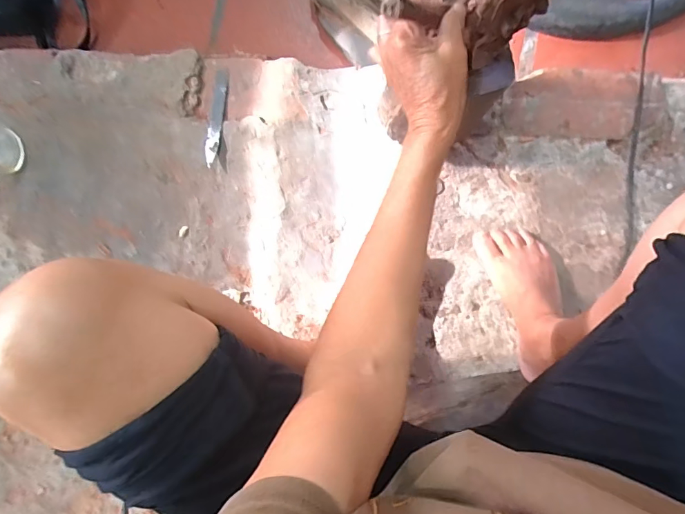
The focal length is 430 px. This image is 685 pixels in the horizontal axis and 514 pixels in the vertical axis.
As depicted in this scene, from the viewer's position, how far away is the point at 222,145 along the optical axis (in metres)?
0.623

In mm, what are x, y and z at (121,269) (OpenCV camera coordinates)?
(-146, 8, 284)

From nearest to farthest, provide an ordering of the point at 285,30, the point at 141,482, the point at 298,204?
the point at 141,482
the point at 298,204
the point at 285,30

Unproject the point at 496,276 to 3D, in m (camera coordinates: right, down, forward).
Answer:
(0.203, 0.026, 0.567)

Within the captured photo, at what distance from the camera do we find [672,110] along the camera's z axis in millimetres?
558

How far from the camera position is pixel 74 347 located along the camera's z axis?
23.9 cm

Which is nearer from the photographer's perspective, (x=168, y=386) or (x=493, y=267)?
(x=168, y=386)

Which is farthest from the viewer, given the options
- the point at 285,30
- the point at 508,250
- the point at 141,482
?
the point at 285,30

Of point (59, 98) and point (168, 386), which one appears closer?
point (168, 386)

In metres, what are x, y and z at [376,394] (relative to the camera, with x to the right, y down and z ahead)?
(0.024, 0.097, 0.301)

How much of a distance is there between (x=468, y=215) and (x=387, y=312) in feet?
1.021

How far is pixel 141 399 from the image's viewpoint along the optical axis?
0.259 meters

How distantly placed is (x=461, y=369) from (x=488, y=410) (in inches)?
3.03

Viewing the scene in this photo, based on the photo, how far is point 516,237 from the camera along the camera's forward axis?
575 mm

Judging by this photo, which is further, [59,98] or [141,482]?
[59,98]

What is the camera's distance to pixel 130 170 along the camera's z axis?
0.640 meters

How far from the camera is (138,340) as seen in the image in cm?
25.9

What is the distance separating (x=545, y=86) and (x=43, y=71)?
717 mm

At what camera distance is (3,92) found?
65.0cm

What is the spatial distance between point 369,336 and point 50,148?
2.005 ft

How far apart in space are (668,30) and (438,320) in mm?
549

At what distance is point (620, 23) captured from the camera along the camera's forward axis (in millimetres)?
613

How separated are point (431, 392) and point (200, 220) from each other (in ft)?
1.353
